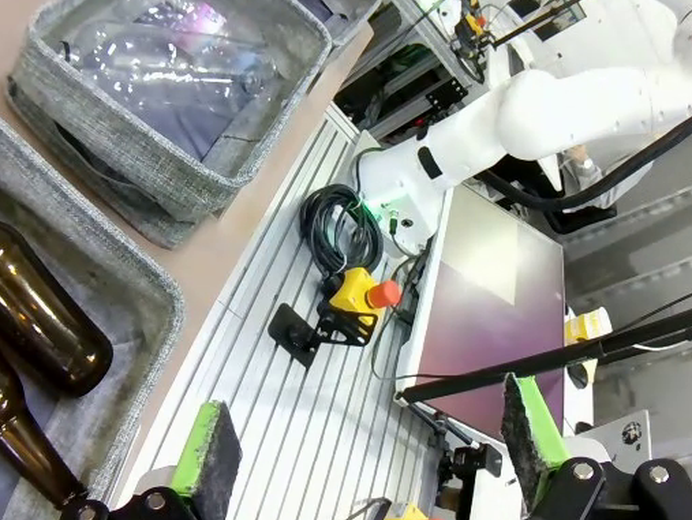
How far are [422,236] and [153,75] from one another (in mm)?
602

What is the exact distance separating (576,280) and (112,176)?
320.3 cm

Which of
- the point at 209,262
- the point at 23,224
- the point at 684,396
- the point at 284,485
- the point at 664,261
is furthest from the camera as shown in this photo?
the point at 664,261

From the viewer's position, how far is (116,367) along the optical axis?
1.105ft

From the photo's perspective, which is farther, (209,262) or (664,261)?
(664,261)

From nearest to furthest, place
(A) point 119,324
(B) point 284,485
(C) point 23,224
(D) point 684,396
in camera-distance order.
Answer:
(C) point 23,224 < (A) point 119,324 < (B) point 284,485 < (D) point 684,396

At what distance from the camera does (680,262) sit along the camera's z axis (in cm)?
248.6

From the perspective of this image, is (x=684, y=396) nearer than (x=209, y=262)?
No

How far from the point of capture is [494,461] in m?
0.76

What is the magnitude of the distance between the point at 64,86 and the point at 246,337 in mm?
395

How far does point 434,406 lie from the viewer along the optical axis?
0.75 meters

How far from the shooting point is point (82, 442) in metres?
0.30

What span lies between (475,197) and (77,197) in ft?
3.14

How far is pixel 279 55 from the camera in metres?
0.55

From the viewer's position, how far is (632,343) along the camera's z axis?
45.5cm

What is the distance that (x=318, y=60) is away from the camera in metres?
0.49

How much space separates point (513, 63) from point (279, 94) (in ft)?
6.18

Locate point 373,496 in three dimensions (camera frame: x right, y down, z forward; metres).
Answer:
(0.040, 0.350, 0.678)

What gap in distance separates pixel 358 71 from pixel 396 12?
0.969 feet

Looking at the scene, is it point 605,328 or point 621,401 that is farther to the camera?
point 621,401

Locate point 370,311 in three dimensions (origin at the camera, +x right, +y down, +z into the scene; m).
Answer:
(0.036, 0.076, 0.727)

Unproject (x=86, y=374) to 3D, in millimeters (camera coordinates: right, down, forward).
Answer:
(-168, 73, 284)

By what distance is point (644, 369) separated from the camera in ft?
8.38
